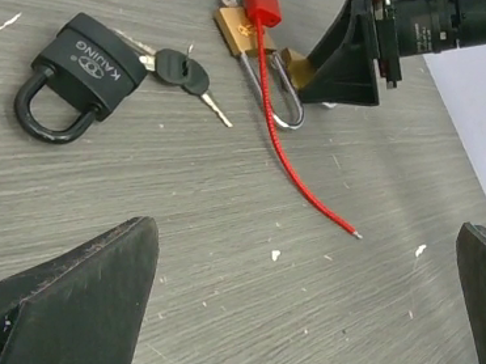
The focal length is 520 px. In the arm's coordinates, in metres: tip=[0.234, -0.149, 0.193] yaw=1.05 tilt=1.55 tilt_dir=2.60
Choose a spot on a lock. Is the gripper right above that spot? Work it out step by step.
Lock: pixel (91, 67)
Where the gripper would land: (41, 363)
Offset right in the picture ≈ -0.036 m (measured parallel to the ground, though from here the point appears right of the landing spot)
Offset up in the picture ≈ 0.164 m
Picture right, in the arm's axes = (cos(yaw), sin(yaw)) = (cos(1.05), sin(1.05)) = (0.498, 0.867)
Picture up, in the arm's axes = (-sin(yaw), cos(yaw)) = (-0.867, 0.498)
Move = offset right · picture right + offset up · picture up = -0.036 · (0.498, 0.867) + 0.164 · (-0.867, 0.498) = (-0.160, 0.050) m
Target = tip + move = (0.234, -0.149) + (-0.160, 0.050) = (0.074, -0.099) m
Length of the move = √((-0.160)² + 0.050²) = 0.168 m
Lined up (within 0.02 m)? 0.168 ≥ 0.02, so no
